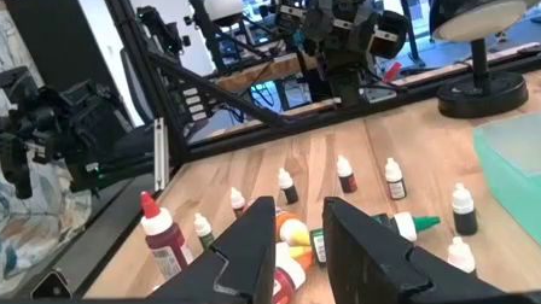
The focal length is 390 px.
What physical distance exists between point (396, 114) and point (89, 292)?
54.6 cm

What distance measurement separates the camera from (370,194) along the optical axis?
0.48m

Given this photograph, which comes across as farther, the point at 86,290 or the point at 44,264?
the point at 44,264

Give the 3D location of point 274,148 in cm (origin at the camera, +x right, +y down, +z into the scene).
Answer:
(0.8, -0.6, 73.1)

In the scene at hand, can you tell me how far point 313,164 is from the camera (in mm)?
610

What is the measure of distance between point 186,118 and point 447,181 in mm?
566

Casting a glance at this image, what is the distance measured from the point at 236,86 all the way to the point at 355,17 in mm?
1356

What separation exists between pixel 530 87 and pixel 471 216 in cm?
38.9

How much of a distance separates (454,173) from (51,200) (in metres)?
3.49

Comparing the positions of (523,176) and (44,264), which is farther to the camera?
(44,264)

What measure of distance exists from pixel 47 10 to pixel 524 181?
3.17 m

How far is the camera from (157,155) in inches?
29.46

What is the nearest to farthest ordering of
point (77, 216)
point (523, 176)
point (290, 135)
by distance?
point (523, 176)
point (290, 135)
point (77, 216)

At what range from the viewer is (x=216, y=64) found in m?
2.03

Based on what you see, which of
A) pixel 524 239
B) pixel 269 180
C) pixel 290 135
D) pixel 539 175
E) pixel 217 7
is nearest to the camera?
pixel 524 239

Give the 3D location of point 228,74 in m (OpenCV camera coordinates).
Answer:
(-0.202, -0.376, 1.904)

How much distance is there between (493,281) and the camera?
0.985 feet

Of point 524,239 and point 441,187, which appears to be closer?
point 524,239

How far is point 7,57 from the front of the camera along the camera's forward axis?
9.873 feet

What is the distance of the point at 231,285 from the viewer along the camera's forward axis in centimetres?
6.2

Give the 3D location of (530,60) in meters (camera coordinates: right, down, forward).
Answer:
(0.456, -0.160, 0.683)

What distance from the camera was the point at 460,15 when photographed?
1.495 feet

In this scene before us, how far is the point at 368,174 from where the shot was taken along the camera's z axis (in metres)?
0.52
